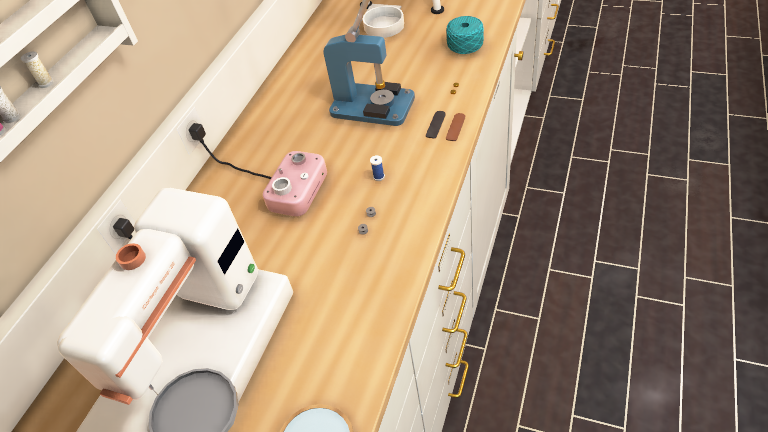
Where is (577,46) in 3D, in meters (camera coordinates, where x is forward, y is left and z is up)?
(3.070, -0.971, 0.851)

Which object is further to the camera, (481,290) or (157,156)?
(481,290)

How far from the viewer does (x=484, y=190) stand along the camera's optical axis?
179.1 centimetres

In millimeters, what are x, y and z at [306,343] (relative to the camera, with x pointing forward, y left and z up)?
(1136, 144, -237)

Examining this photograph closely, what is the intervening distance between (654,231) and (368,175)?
1.35 meters

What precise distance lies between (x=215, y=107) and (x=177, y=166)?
0.635ft

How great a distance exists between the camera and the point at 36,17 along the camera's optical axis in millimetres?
966

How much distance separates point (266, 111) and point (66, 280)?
0.68m

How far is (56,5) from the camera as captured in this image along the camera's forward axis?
3.271 ft

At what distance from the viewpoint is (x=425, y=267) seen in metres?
1.22

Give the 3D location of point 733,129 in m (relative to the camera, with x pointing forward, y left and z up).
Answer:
(2.562, -1.464, 0.362)

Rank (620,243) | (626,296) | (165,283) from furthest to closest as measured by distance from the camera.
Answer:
(620,243) → (626,296) → (165,283)

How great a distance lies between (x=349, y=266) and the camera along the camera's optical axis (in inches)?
48.92

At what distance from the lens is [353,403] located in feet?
3.44

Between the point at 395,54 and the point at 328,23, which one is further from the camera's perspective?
the point at 328,23

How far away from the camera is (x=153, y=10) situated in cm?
130.3

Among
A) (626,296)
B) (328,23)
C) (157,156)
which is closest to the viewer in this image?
(157,156)

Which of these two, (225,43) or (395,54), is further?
(395,54)

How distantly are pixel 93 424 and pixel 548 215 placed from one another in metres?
1.80

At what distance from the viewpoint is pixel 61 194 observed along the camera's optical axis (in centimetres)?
115.4

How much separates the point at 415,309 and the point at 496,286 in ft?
3.57

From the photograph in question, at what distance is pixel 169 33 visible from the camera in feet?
4.47

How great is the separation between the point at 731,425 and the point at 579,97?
155.3 cm
